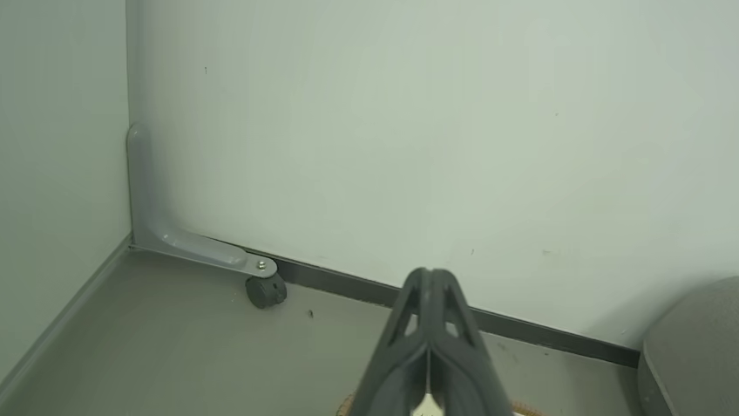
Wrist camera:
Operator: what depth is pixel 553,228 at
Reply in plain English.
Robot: Pixel 553,228 sits about 0.656m away.
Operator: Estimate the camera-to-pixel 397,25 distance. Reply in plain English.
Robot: That's 0.542m.
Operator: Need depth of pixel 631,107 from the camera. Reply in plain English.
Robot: I'd say 0.547m.
